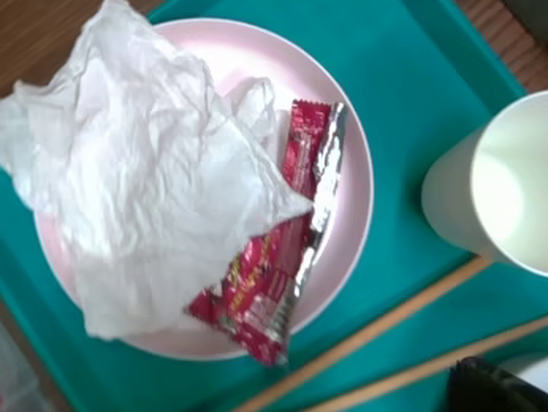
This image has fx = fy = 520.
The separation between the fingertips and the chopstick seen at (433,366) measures 24 centimetres.
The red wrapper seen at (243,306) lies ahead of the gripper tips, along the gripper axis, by 15 centimetres.
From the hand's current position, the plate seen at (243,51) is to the right.
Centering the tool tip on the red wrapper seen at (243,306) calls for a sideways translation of 2 centimetres right.
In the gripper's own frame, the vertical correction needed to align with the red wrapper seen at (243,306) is 10 centimetres down.
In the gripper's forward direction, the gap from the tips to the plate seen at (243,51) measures 23 centimetres.
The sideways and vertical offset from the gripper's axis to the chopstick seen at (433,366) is 13 centimetres right and 14 centimetres down.
